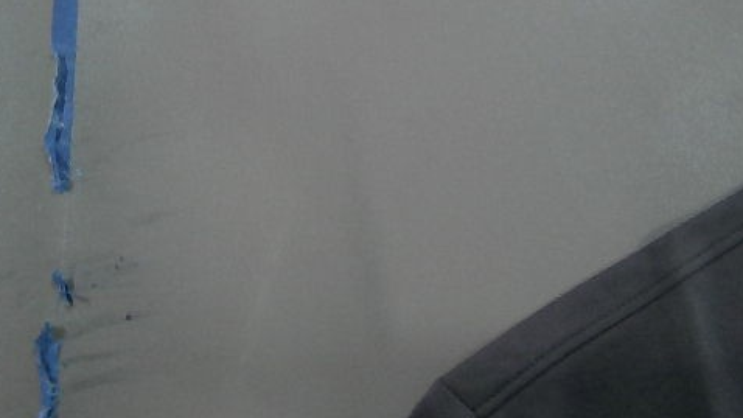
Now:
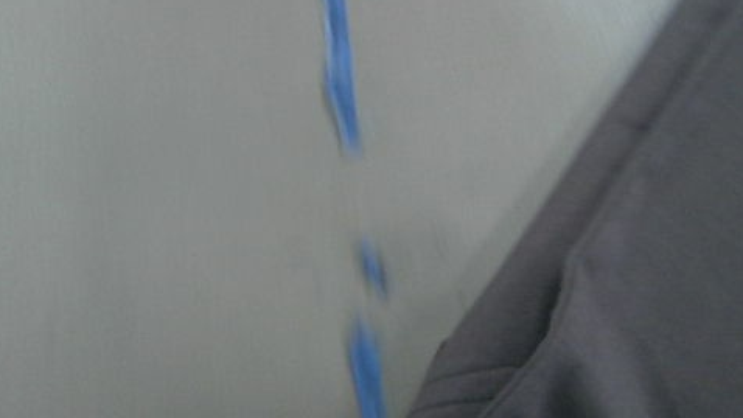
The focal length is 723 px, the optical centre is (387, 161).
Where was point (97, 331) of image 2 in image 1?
out of view
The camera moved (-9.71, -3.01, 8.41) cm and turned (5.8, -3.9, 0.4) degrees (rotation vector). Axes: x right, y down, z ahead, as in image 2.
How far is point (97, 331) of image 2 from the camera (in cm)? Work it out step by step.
Match in image 1: out of view, so can't triangulate
Estimated depth ≈ 20.1 cm
